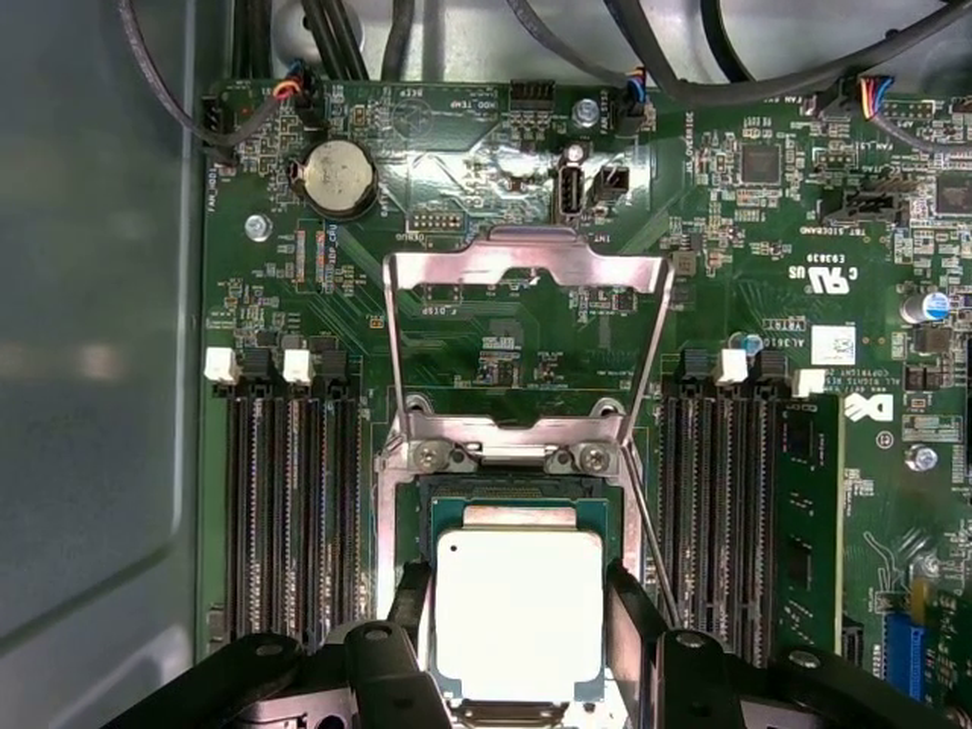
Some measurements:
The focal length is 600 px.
Q1. Ignore everything else; how wide is the chip at (761, 158)? Tell me briefly.
A1. I'd say 0.01 meters.

Q2. i need the depth for the circuit board at (798, 224)
Tell me briefly.
A2. It's about 0.18 meters away.

